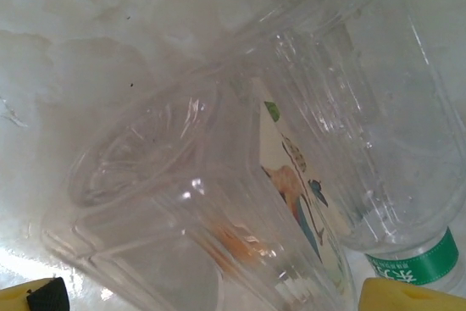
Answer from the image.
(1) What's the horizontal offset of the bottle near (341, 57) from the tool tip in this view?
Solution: 6.3 centimeters to the right
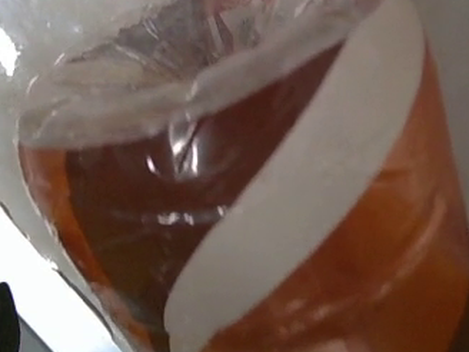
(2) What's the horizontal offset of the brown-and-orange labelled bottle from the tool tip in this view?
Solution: 0.3 centimeters to the left
